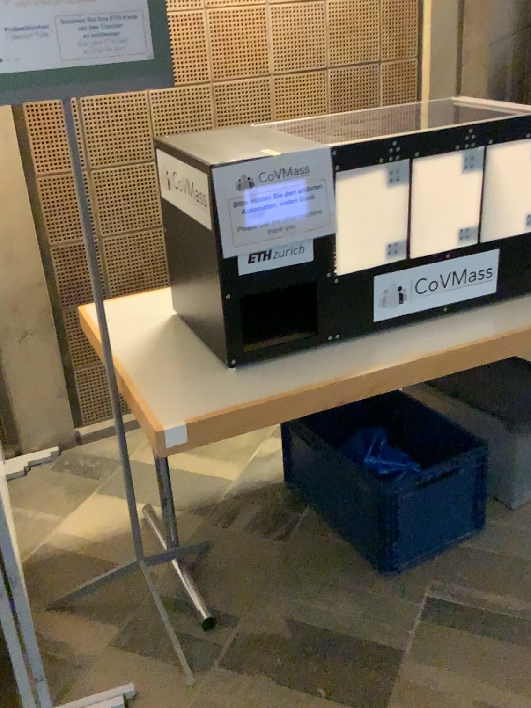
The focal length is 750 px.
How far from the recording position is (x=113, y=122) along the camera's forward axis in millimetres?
2661

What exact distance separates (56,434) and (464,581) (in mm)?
1657

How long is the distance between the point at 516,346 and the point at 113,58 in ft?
4.19

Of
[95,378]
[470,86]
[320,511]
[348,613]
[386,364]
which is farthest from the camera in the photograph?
[470,86]

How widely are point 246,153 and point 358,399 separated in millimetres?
678

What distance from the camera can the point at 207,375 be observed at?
1849 millimetres

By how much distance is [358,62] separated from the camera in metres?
3.00

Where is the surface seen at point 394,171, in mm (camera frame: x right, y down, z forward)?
(319, -455, 1845)

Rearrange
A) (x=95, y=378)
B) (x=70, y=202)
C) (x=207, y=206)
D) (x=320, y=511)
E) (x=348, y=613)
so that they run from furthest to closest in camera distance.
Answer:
(x=95, y=378)
(x=70, y=202)
(x=320, y=511)
(x=348, y=613)
(x=207, y=206)

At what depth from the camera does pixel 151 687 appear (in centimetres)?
193

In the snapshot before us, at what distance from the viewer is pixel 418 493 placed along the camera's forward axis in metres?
2.25

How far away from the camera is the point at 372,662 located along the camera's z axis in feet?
6.40

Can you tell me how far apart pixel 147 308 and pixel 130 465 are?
61 centimetres

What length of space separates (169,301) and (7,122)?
33.4 inches

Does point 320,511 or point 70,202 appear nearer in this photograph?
point 320,511

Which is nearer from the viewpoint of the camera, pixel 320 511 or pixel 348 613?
pixel 348 613

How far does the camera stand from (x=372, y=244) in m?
1.91

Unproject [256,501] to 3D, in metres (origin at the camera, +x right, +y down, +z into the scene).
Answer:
(-0.03, 0.51, 2.61)

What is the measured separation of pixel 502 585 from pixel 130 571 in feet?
3.53

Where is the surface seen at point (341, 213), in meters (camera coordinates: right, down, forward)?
(0.19, -0.35, 1.83)

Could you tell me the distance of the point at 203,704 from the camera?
1.87 metres

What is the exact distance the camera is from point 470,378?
2.53 m
